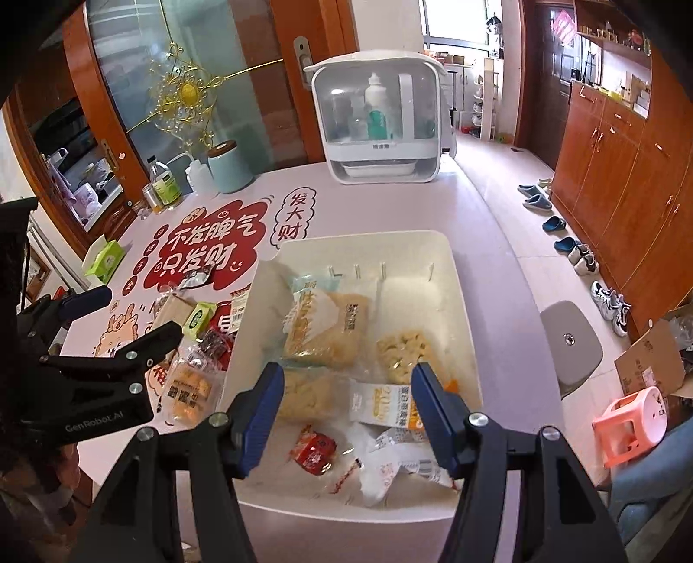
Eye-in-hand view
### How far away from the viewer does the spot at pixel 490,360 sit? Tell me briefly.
Roughly 29.2 centimeters from the viewpoint.

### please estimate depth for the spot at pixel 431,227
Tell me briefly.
Looks like 44.5 centimeters.

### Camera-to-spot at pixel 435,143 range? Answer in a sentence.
It's roughly 44.6 centimeters from the lens.

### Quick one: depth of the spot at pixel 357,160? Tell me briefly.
Close to 49.6 centimeters.

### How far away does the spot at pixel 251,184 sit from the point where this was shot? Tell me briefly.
About 65.6 centimeters from the camera.

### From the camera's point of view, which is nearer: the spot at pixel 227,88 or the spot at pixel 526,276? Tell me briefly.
The spot at pixel 227,88, it seems.

